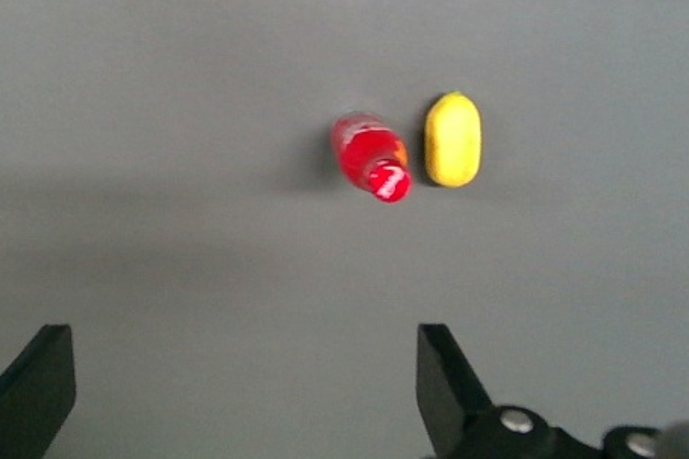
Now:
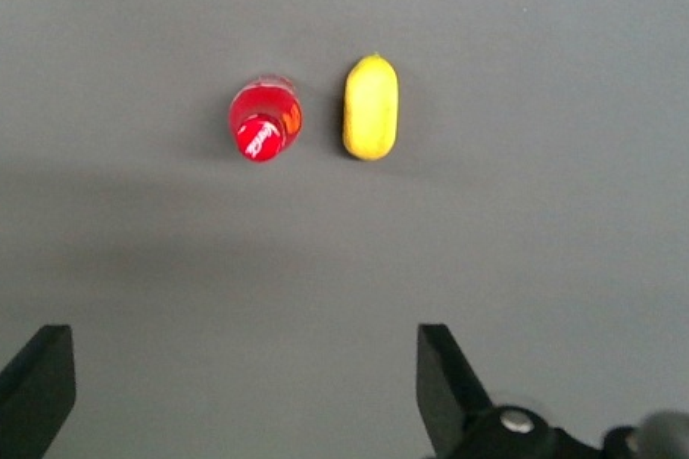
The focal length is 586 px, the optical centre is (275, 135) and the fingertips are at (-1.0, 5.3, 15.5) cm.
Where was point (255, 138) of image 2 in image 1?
[386, 181]
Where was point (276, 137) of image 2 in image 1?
[405, 180]
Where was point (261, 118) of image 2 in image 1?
[389, 164]
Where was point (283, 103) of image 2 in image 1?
[394, 145]
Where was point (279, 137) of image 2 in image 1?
[406, 179]
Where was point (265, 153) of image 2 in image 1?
[396, 195]
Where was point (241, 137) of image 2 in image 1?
[372, 180]
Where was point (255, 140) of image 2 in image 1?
[386, 183]
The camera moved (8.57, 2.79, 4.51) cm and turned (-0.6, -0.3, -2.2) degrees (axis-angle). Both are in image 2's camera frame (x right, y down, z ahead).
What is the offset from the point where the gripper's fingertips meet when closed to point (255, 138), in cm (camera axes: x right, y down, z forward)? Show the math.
Same point in image 1: (386, 181)
Lens distortion: small
With the camera's turn undone = (386, 181) rotated by (0.6, 0.3, 2.2) degrees = (387, 179)
Shift in x = 387 − 255 = 132 px
Pixels from centre = 387 − 275 = 112 px
Depth = (focal length × move right − pixels from centre × move ahead) ÷ shift = (586 × 8.57 − 112 × 4.51) ÷ 132 = (5022.02 − 505.12) ÷ 132 = 4516.9 ÷ 132 = 34.2 cm
Right of the camera = (x − centre x) × depth ÷ focal length = (255 − 275) × 34.2 ÷ 586 = -1.2 cm
Down from the camera = (y − centre y) × depth ÷ focal length = (138 − 135) × 34.2 ÷ 586 = 0.2 cm
Offset = (right, down, depth) − fingertips = (-1.2, 0.2, 34.2) − (-1.0, 5.3, 15.5) = (-0.2, -5.1, 18.7) cm
Between the fingers? no
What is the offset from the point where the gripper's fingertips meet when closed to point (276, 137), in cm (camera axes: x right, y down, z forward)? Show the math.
Same point in image 1: (405, 180)
Lens distortion: small
With the camera's turn undone = (405, 180) rotated by (0.6, 0.3, 2.2) degrees = (406, 179)
Shift in x = 406 − 276 = 130 px
Pixels from centre = 406 − 275 = 131 px
Depth = (focal length × move right − pixels from centre × move ahead) ÷ shift = (586 × 8.57 − 131 × 4.51) ÷ 130 = (5022.02 − 590.81) ÷ 130 = 4431.21 ÷ 130 = 34.1 cm
Right of the camera = (x − centre x) × depth ÷ focal length = (276 − 275) × 34.1 ÷ 586 = 0.1 cm
Down from the camera = (y − centre y) × depth ÷ focal length = (137 − 135) × 34.1 ÷ 586 = 0.1 cm
Offset = (right, down, depth) − fingertips = (0.1, 0.1, 34.1) − (-1.0, 5.3, 15.5) = (1.1, -5.2, 18.6) cm
Between the fingers? no
